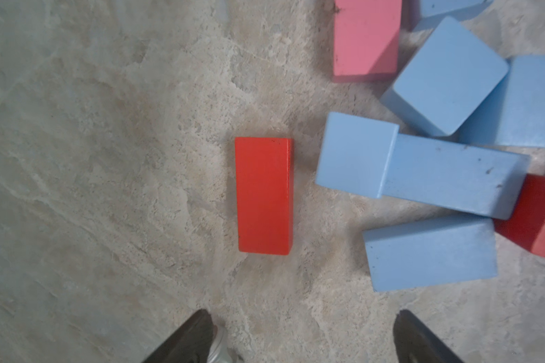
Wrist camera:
the red brick distance to camera = 121 mm
the red brick - width = 30 mm
length estimate for the red brick = 58 mm
